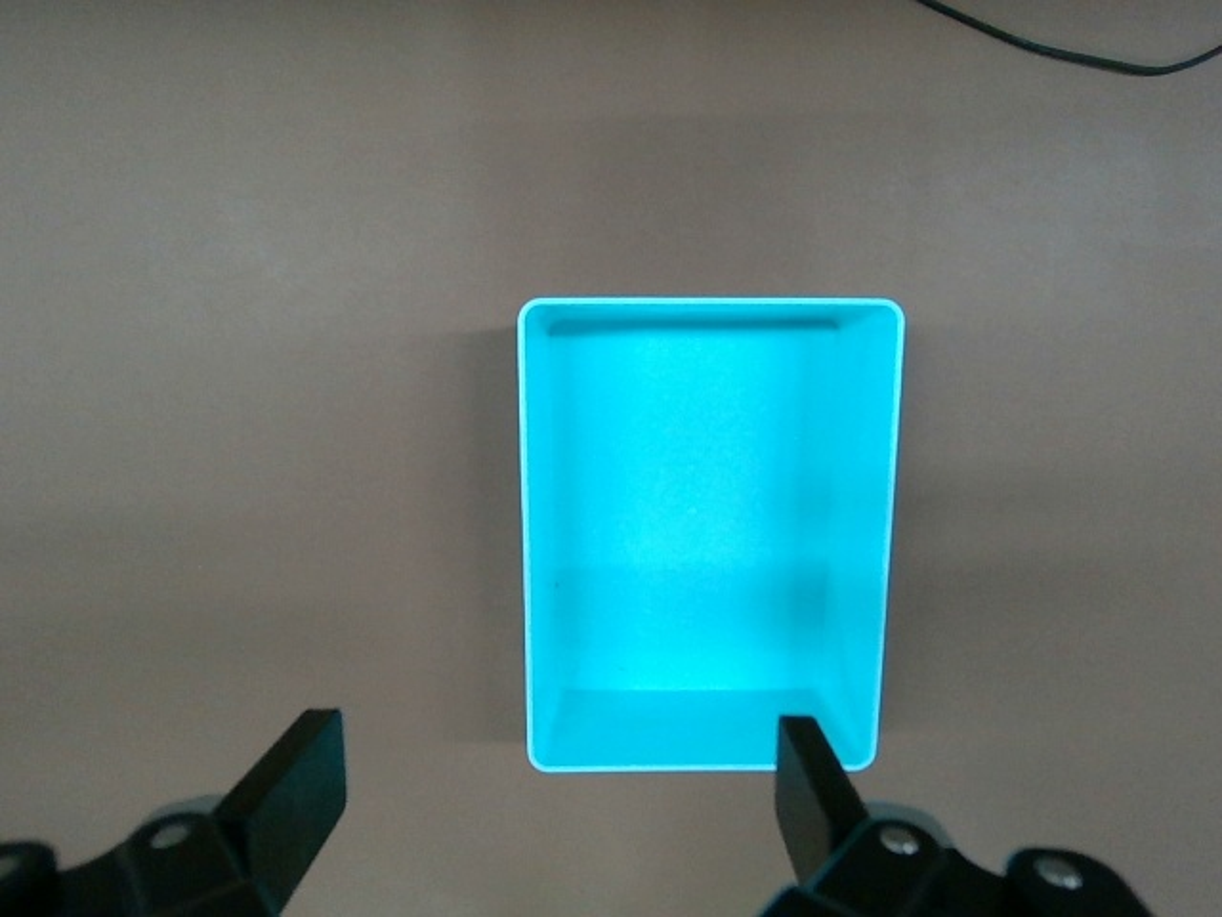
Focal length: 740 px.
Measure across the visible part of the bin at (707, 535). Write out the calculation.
Actual span ≈ 24.2 cm
Edge pixels: (524, 535), (890, 535)
Span in pixels = 890 − 524 = 366 px
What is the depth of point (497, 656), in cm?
59.6
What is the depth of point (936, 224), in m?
0.544
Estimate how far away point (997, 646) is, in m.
0.595
